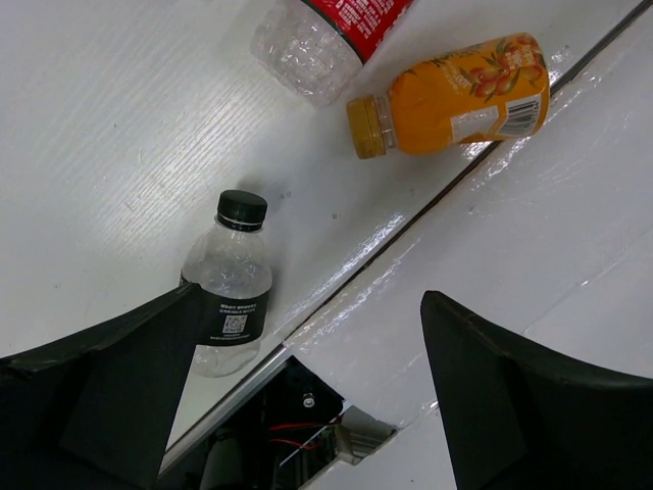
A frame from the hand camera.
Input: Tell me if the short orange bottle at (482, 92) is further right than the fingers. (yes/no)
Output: yes
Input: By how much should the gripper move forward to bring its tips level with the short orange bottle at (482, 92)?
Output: approx. 5.2 inches
